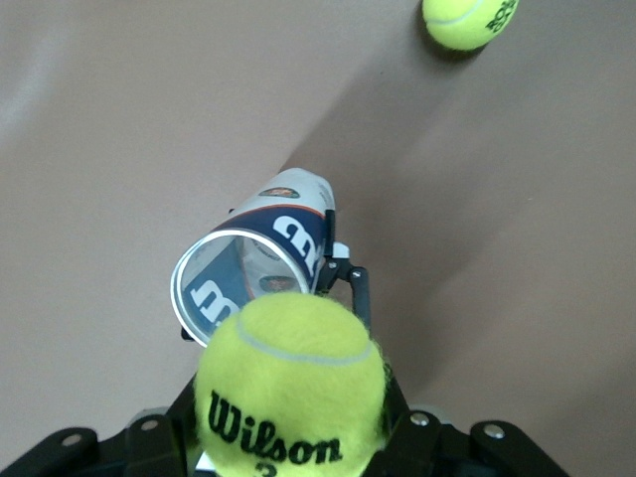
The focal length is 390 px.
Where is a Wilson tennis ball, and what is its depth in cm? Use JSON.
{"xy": [290, 382], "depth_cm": 10.9}
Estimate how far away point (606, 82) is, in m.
0.33
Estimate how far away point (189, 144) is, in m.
0.38
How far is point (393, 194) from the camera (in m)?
0.38
